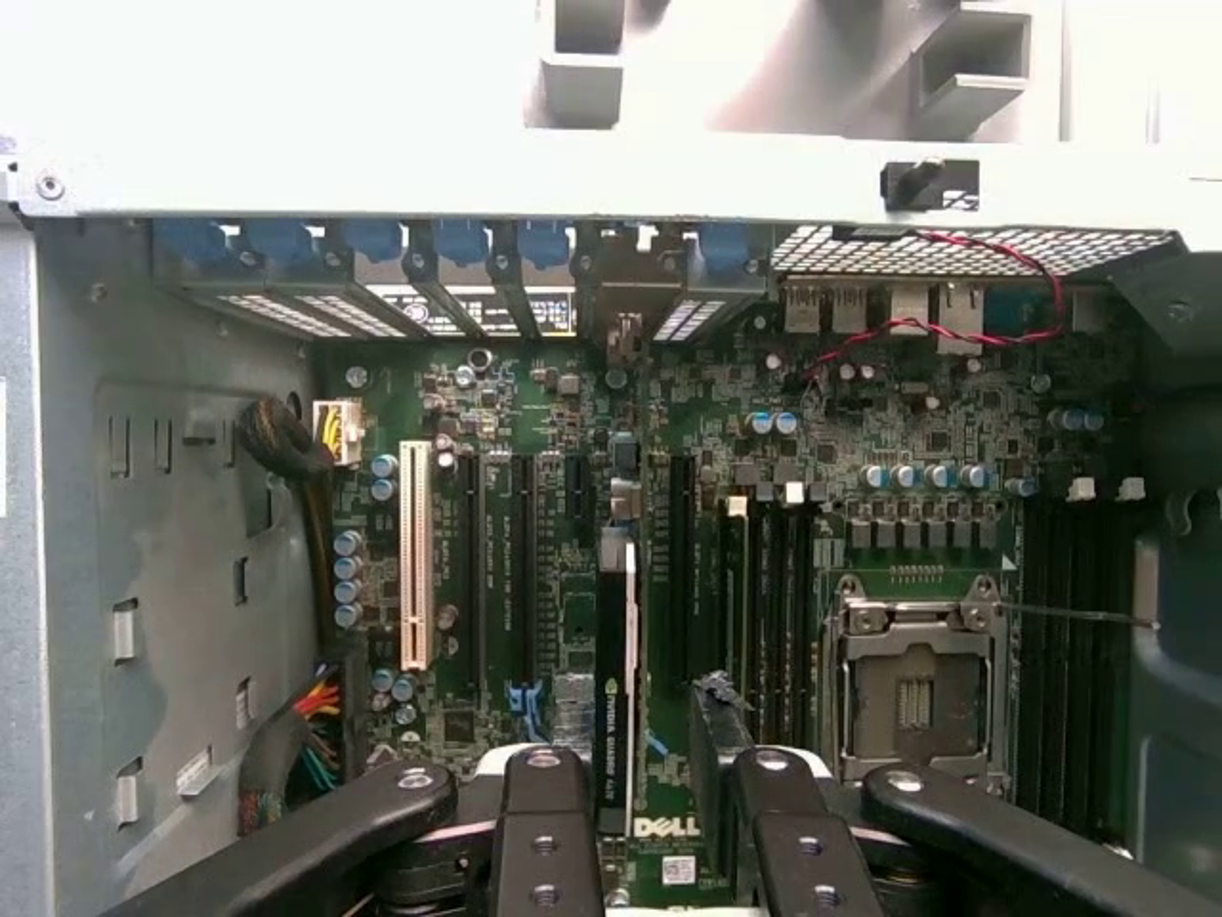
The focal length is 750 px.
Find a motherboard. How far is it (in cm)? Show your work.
Position in the image: (583, 526)
Opposite edges: (364, 635), (1024, 570)
Size in pixels = sqrt((1024 - 364)^2 + (635 - 570)^2) = 663 px
True size: about 26.4 cm
Depth = focal length * true size / size in pixels = 750 * 26.4 / 663 = 29.9 cm
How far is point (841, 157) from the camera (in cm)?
14.4
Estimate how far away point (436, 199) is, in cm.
14.1
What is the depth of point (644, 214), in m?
0.143
